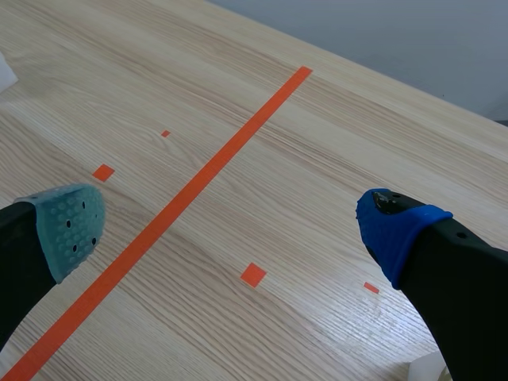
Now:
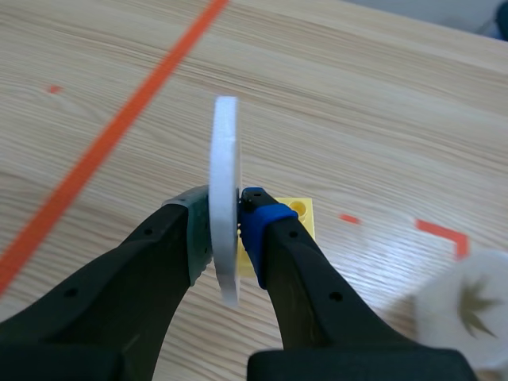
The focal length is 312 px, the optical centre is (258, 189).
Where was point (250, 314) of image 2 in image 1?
[278, 344]
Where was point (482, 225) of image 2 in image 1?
hidden
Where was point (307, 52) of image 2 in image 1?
[367, 132]
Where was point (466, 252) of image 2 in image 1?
hidden
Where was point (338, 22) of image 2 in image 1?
[401, 107]
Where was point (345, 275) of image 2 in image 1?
[357, 333]
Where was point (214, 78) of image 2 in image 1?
[286, 144]
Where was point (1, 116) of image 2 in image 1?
[128, 149]
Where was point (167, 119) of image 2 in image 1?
[244, 174]
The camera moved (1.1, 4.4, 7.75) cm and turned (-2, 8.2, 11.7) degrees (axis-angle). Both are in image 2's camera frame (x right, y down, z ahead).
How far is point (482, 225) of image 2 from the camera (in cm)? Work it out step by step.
In image 1: hidden, so can't triangulate
Estimated depth ≈ 26.0 cm
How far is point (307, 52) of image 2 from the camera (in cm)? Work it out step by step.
In image 1: (367, 132)
Lens distortion: small
With the camera's turn undone = (367, 132) rotated by (2, -8.2, -11.7) degrees = (306, 107)
Disparity in y = 107 − 52 = 55 px
Pixels from centre = 107 − 189 = -82 px
Depth = (focal length × move down − pixels from centre × move ahead) ÷ disparity = (312 × 4.4 − (-82) × 7.75) ÷ 55 = (1372.8 − (-635.5)) ÷ 55 = 2008.3 ÷ 55 = 36.5 cm
